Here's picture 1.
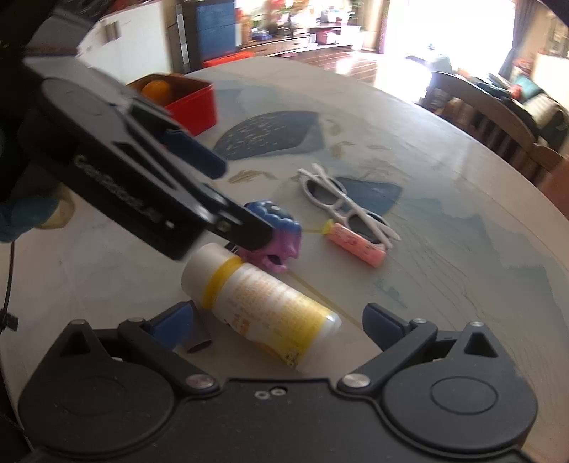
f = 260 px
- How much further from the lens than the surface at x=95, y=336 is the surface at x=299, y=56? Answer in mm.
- About 2741 mm.
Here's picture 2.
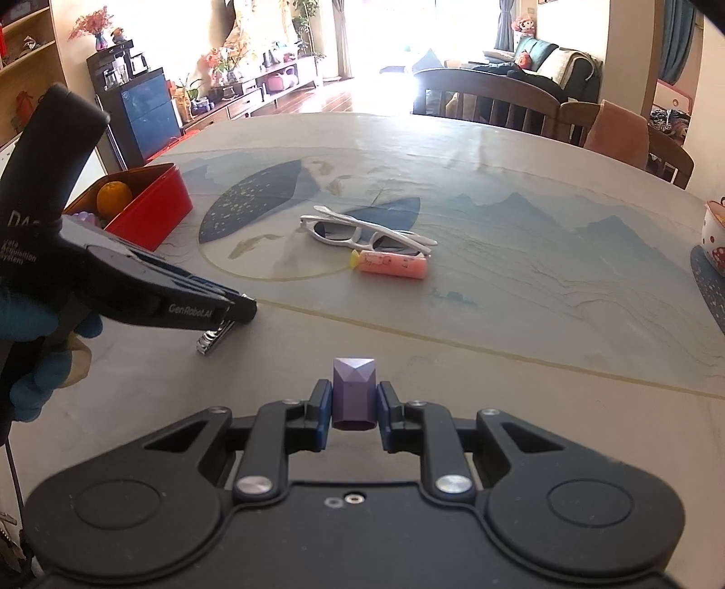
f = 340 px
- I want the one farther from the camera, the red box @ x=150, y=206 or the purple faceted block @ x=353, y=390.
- The red box.
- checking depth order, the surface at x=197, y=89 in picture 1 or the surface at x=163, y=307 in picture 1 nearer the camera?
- The surface at x=163, y=307 in picture 1.
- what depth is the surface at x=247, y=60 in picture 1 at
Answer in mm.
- About 570 mm.
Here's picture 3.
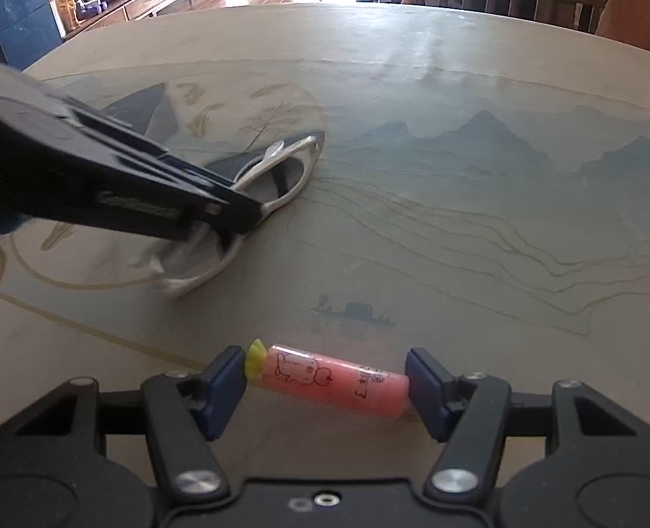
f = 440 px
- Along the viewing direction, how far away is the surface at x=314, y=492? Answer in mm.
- About 56 mm.
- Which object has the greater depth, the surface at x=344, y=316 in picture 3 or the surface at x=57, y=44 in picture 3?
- The surface at x=57, y=44 in picture 3.
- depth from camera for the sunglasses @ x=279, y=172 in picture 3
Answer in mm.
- About 233 mm.
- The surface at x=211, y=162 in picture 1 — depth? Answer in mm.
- About 190 mm.
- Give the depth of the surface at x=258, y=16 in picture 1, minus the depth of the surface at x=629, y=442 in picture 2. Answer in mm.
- 2012 mm.
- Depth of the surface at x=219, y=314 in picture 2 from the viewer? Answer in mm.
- About 161 mm.
